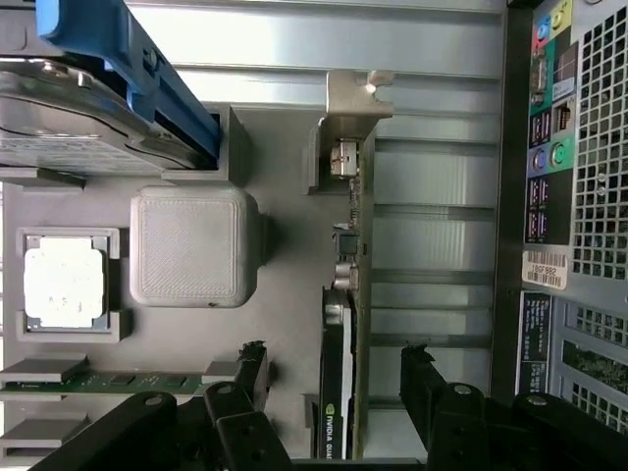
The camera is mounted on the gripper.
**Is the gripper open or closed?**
The gripper is open.

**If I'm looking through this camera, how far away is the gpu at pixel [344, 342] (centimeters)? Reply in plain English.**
Somewhere near 15.5 cm.

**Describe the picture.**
A black gripper is above a grey fixture holding computer parts, with a metal computer case showing its ports on the right.

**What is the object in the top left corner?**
A hard drive with a blue bracket

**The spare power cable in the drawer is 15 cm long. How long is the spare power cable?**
15 cm

